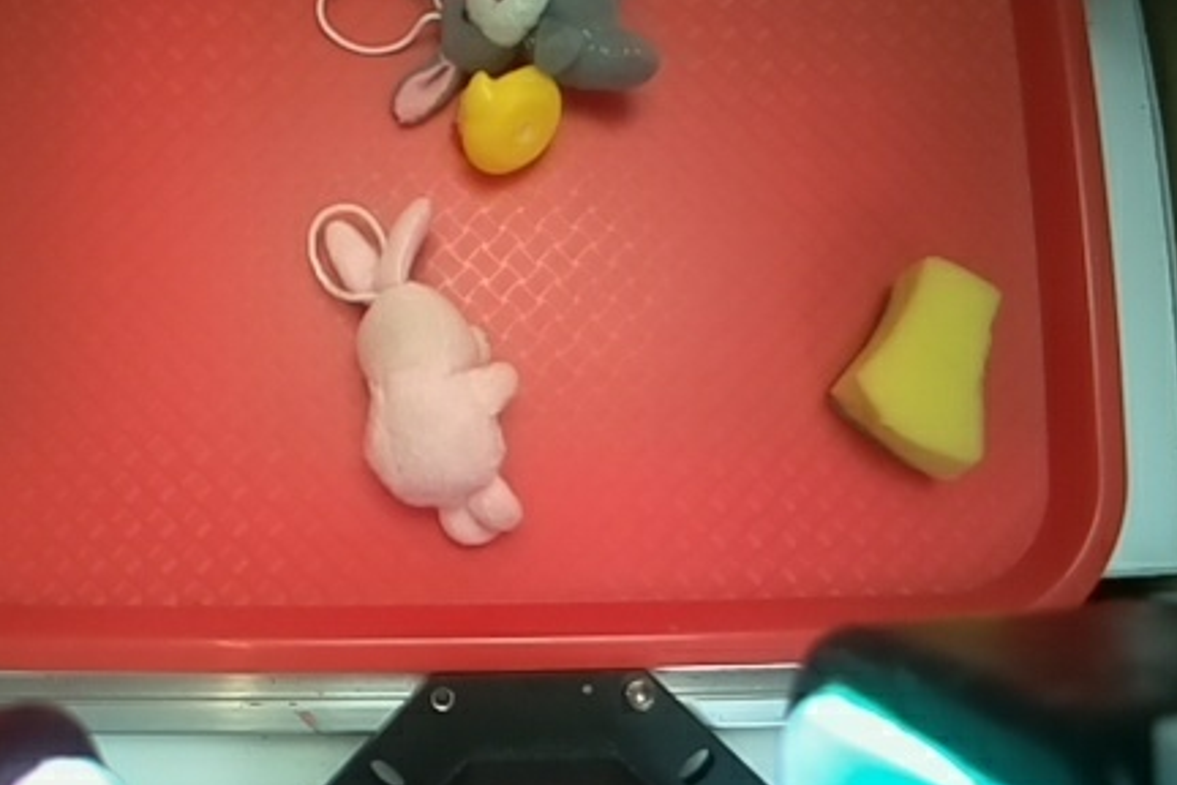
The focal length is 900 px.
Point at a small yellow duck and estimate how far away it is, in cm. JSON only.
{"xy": [505, 121], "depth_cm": 26.4}
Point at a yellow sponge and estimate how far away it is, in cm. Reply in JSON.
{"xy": [924, 366], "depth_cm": 26.7}
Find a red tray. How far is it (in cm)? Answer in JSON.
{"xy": [77, 322], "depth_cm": 28.2}
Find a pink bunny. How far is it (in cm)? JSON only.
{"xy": [423, 382], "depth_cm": 25.3}
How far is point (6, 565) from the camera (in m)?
0.28
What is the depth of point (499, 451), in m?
0.26
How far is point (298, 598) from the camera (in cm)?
28.0
